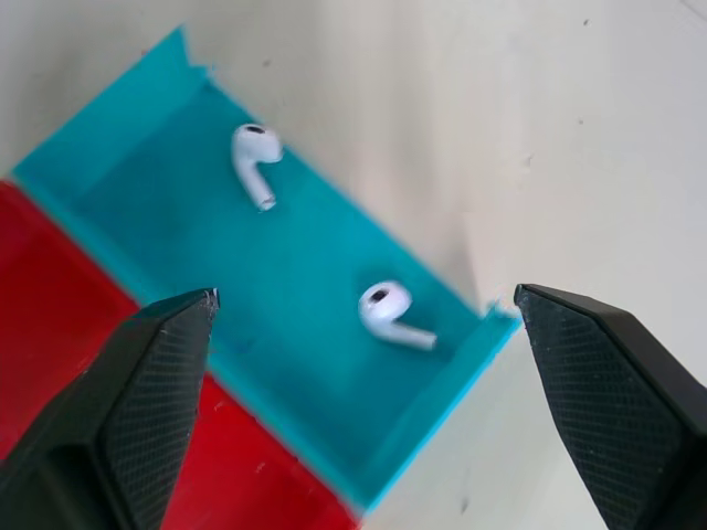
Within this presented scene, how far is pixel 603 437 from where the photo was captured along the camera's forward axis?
7.1 centimetres

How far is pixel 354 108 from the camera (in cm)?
19.2

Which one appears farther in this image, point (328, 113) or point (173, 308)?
point (328, 113)

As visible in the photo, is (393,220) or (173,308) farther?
(393,220)

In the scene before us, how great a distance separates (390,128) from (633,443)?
155 millimetres

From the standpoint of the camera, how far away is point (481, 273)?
0.178 m

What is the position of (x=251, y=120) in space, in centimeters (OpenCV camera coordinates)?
(-4.0, -5.9, 17.8)

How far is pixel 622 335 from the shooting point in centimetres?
7.0

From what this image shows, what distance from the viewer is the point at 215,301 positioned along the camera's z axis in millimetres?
113

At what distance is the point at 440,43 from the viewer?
199mm

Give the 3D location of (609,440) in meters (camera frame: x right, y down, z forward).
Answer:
(0.042, 0.028, 0.069)

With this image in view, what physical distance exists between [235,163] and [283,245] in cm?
3.7

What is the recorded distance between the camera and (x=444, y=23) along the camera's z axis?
201 millimetres

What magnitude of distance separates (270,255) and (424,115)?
0.093 meters

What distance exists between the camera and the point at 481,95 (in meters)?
0.195

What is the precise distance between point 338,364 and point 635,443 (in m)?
0.106

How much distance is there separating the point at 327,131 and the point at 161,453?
0.148 m

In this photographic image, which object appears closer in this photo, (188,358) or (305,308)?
(188,358)

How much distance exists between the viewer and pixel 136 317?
80 millimetres

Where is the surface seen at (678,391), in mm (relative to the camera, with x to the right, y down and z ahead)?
(46, 18, 60)

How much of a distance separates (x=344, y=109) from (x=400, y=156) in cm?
3.2
